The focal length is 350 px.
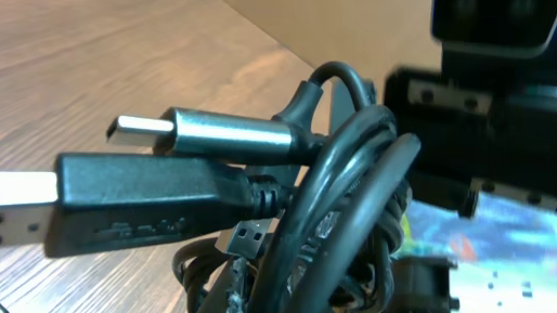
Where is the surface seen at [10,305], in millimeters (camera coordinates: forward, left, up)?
(325, 251, -140)

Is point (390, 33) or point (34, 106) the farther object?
point (390, 33)

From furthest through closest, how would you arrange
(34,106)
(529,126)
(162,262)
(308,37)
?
(308,37), (34,106), (162,262), (529,126)

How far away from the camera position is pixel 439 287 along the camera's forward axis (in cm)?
36.4

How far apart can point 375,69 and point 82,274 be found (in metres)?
0.714

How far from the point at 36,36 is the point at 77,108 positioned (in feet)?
0.509

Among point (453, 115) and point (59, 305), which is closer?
point (453, 115)

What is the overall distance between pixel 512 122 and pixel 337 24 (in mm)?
711

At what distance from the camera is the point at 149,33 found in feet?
2.181

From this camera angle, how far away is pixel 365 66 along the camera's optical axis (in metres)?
0.833

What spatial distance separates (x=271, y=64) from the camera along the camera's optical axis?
2.625 feet

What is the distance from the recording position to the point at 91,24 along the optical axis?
60.3 cm

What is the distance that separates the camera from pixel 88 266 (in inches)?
14.81

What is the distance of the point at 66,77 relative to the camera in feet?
1.675

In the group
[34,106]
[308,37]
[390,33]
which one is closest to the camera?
[34,106]

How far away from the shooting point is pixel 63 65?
1.709 ft

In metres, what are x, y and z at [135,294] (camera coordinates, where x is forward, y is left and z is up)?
(0.383, 0.156, -0.150)

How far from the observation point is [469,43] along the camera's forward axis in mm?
144

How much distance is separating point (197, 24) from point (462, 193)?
2.326 feet

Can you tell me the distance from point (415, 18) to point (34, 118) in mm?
712

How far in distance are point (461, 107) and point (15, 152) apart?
468 mm

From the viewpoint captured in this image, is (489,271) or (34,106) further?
(34,106)

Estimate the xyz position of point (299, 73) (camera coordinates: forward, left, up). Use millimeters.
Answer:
(837, -50, 199)
